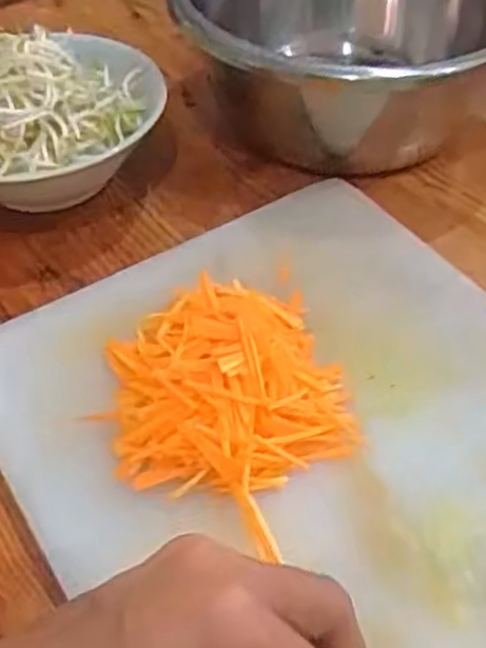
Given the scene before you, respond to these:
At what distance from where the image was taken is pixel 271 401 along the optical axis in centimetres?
33.1

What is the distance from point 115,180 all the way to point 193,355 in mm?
176

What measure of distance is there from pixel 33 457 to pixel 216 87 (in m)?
0.31

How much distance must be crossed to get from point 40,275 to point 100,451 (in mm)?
138

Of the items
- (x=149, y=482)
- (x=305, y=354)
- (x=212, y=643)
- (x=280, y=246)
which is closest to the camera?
(x=212, y=643)

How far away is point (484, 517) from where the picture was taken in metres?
0.32

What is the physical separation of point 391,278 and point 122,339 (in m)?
0.14

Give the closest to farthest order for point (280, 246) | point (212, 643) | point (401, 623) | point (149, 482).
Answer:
point (212, 643)
point (401, 623)
point (149, 482)
point (280, 246)

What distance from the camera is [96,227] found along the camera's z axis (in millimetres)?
457

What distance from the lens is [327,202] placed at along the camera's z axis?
441 mm

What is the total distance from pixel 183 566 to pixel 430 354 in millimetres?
194

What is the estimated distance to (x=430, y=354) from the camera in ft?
1.23

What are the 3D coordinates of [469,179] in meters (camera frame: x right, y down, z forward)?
(0.147, -0.093, 0.488)

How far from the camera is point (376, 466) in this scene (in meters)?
0.34

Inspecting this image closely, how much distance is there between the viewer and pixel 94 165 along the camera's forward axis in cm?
41.1

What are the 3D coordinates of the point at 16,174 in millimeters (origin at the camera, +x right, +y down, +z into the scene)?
(-122, -81, 411)

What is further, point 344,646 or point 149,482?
point 149,482

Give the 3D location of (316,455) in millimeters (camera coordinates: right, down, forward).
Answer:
(32, 57, 338)

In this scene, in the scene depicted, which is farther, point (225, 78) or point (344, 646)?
point (225, 78)

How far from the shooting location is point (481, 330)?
0.38 m

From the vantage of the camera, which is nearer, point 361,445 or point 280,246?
point 361,445

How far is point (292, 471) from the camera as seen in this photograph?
1.092ft

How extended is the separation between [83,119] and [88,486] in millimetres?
209
